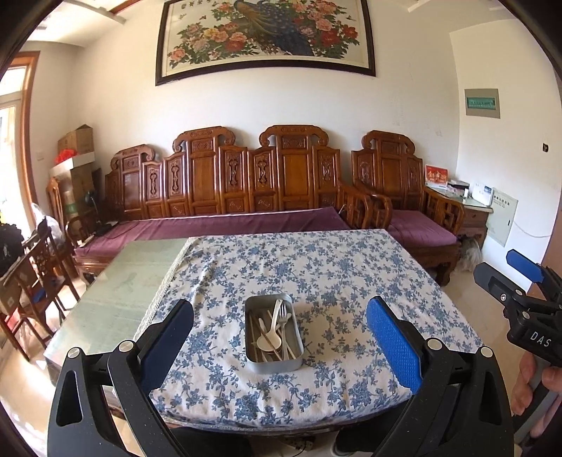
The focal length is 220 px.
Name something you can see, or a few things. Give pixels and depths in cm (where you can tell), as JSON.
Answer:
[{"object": "white spoon", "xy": [272, 340], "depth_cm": 45.7}, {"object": "blue-flowered cloth", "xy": [316, 274], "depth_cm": 72.3}, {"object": "fork", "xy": [281, 316], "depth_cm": 53.2}, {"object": "armchair", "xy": [415, 225], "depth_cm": 128.0}, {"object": "grey metal tin", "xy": [274, 362]}]

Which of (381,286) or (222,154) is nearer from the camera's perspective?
(381,286)

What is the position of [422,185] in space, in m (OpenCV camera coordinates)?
(1.248, -0.478, 1.571)

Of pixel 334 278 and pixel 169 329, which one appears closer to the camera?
pixel 169 329

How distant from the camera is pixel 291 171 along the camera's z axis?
5.089ft

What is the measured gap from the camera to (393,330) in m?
0.08

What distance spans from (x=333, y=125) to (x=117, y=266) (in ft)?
5.53

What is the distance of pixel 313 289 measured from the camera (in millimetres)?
658

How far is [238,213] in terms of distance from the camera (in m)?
1.59

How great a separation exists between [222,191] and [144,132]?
914mm

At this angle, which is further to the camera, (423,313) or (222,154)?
(222,154)

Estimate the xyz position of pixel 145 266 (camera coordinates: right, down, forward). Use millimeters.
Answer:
(-564, 112, 769)

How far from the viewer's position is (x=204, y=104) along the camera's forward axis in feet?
4.50

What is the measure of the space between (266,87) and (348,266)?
4.656 ft

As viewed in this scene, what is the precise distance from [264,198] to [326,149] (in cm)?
60.2

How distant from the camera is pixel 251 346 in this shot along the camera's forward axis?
1.502ft

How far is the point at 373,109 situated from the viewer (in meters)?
1.41

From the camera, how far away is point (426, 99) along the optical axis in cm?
132.6
